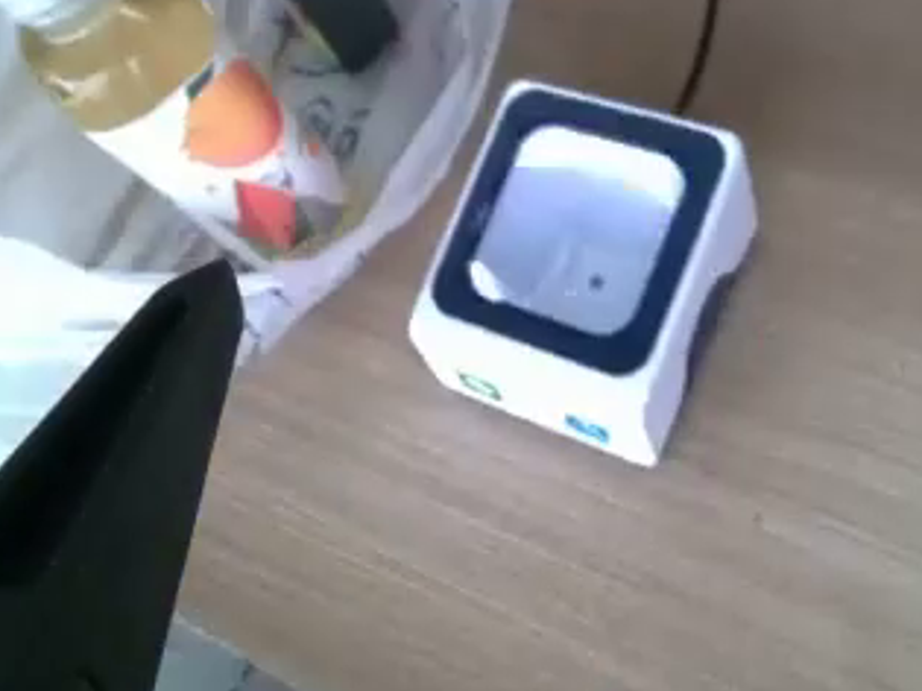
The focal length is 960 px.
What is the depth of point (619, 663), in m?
0.34
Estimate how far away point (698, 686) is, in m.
0.33
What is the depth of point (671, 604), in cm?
33.8
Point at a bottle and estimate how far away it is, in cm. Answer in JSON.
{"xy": [130, 54], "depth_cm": 32.9}
